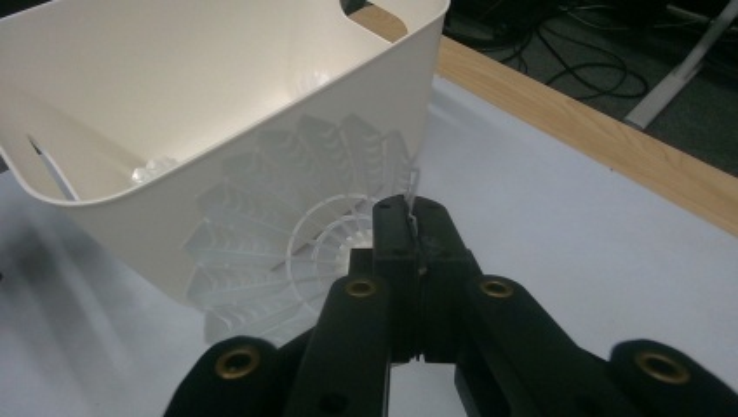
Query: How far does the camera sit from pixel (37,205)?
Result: about 0.328 m
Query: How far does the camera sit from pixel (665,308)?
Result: about 0.275 m
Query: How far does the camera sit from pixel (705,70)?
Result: about 1.428 m
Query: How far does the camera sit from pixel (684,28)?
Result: about 1.537 m
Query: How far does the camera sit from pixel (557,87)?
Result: about 1.388 m
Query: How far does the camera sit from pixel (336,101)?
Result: about 0.205 m
